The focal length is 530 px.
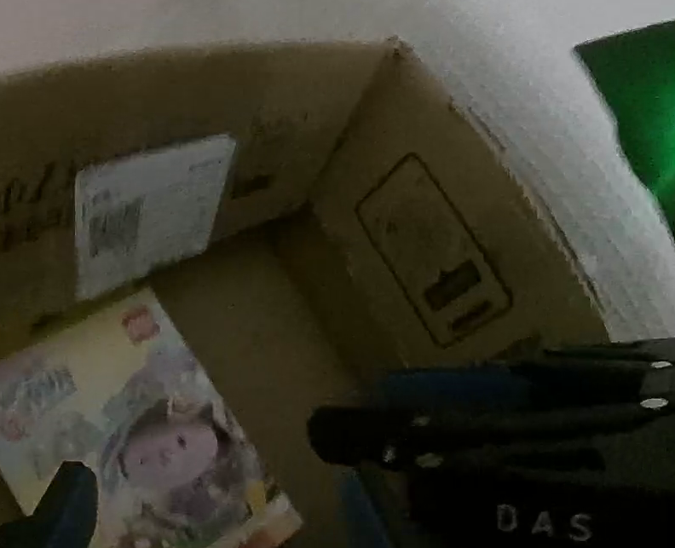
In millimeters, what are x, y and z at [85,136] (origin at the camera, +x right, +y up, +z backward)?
(-89, 53, -172)

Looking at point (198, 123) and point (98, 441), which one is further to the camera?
point (98, 441)

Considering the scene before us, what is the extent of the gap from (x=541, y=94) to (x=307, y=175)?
14.5 cm

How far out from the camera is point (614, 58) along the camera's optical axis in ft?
0.28

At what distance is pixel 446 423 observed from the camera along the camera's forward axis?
123 millimetres

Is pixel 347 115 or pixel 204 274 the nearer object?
pixel 347 115

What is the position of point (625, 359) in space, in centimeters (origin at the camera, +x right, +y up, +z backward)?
(9.8, -2.4, -15.5)

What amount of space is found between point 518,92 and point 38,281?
0.26 meters

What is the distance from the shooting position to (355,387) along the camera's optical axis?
361 millimetres

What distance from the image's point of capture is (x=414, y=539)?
88 millimetres

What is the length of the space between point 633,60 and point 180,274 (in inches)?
11.89

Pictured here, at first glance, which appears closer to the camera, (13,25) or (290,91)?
(290,91)

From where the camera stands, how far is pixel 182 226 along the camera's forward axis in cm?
25.6

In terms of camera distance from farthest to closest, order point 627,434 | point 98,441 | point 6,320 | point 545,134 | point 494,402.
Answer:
point 545,134 > point 98,441 > point 6,320 > point 494,402 > point 627,434

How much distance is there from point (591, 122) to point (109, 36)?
1.208 feet

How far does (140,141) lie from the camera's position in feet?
0.64

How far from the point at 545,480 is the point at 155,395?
227 millimetres

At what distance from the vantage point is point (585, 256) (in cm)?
26.2

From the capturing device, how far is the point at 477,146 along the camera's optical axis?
0.832ft

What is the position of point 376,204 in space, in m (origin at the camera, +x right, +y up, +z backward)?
(0.023, 0.040, -0.301)

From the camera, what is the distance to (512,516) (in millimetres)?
87

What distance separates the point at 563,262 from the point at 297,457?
0.645 feet

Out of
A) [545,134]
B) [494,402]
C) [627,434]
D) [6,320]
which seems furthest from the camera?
[545,134]
